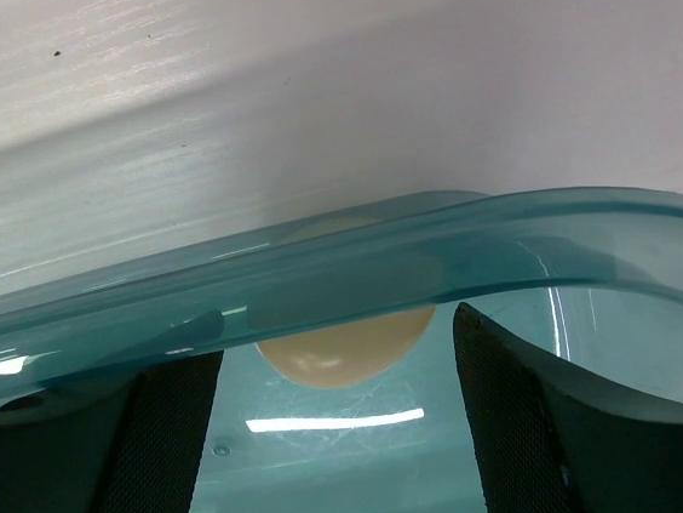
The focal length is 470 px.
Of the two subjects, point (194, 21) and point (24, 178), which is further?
point (24, 178)

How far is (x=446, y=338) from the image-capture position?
0.624 feet

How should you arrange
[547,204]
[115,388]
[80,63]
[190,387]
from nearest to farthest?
1. [115,388]
2. [190,387]
3. [80,63]
4. [547,204]

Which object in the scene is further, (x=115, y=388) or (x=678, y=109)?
(x=678, y=109)

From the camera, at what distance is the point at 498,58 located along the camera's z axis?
14.1cm

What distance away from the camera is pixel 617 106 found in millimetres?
149

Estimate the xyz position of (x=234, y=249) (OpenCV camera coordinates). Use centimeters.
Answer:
(-3.8, -0.3, 16.7)

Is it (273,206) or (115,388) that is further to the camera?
(273,206)

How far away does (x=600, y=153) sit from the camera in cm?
15.6

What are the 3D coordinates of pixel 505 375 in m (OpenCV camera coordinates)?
(0.035, 0.025, 0.102)

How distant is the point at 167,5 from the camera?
0.132 meters

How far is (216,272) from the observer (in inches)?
6.53

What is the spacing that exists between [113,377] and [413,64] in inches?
4.54

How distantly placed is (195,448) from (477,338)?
7.8 centimetres

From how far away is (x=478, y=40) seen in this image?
0.454 ft

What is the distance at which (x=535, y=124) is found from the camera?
15.1 centimetres

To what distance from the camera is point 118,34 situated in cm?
13.5

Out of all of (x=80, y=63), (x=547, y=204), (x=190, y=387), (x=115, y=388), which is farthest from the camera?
(x=547, y=204)

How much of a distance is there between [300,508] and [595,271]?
180mm

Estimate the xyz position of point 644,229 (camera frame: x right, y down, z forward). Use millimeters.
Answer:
(104, -9, 161)

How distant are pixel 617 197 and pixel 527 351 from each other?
86 millimetres

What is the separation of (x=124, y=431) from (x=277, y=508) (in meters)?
0.183
